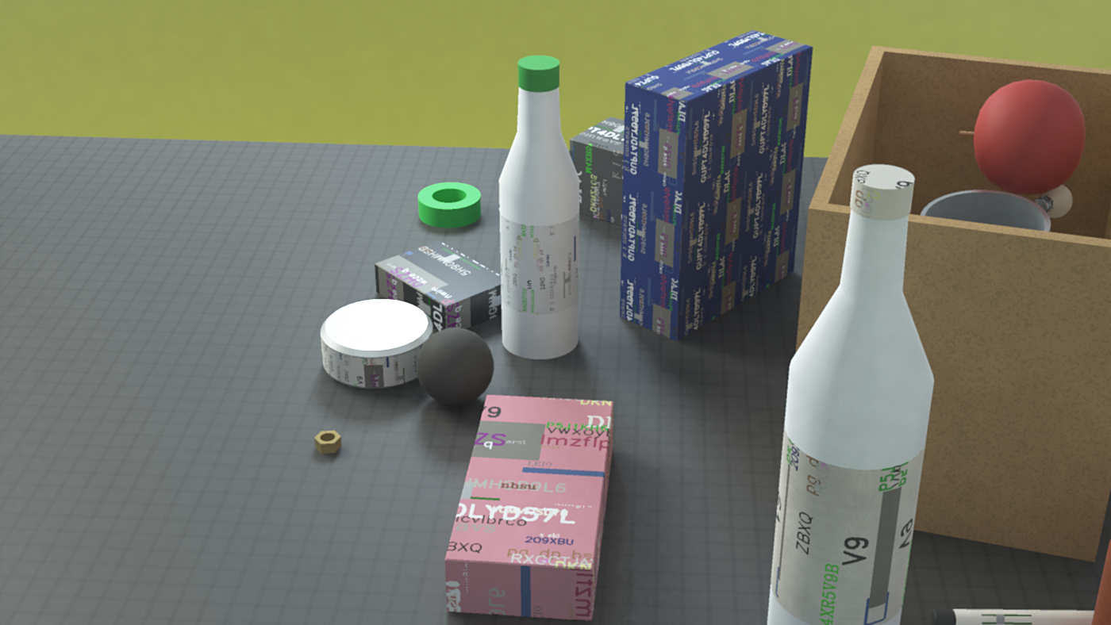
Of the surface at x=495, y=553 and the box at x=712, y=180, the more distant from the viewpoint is the box at x=712, y=180.
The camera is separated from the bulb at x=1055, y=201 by 1093 millimetres.
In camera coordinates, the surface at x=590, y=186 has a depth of 1407 millimetres.
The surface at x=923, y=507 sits 1003 millimetres from the camera.
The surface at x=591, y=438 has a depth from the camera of 1034 millimetres.
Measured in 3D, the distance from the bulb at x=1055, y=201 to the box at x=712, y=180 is 251 millimetres.
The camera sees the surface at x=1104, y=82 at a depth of 1129 millimetres.
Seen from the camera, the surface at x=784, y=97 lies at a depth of 1222 millimetres.
